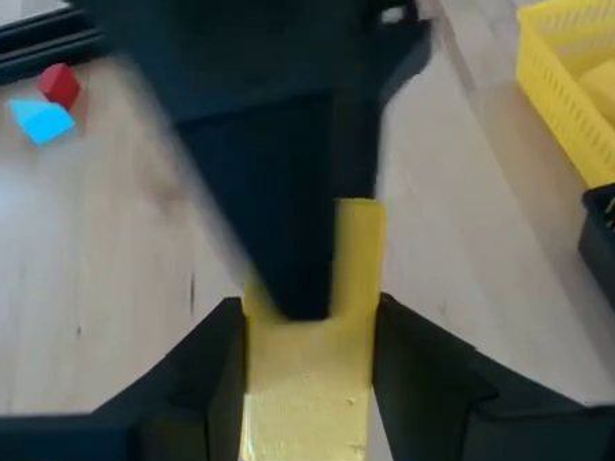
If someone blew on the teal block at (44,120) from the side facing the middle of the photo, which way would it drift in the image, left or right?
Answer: left
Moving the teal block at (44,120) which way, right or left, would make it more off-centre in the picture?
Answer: left
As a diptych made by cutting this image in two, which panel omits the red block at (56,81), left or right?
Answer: right
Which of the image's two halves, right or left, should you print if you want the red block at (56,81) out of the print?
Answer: right
